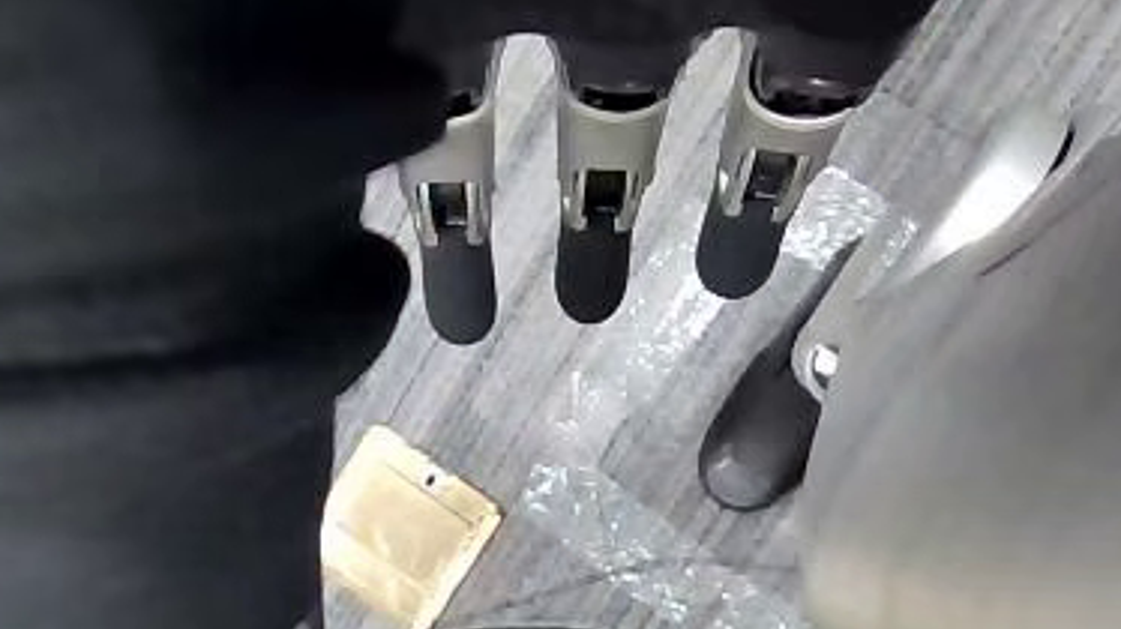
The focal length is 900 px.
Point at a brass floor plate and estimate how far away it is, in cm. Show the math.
Position in the image: (409, 525)
Edges: (356, 594), (440, 467)
Span in pixels = √((440 − 356)² + (594 − 467)²) = 152 px
True span ≈ 12.1 cm
Distance = focal length × true span / span in pixels = 900 × 12.1 / 152 = 71.6 cm
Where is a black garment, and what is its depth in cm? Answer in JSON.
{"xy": [34, 7], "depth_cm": 3.5}
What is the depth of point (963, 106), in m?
0.592
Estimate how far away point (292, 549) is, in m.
0.061
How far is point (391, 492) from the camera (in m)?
0.694
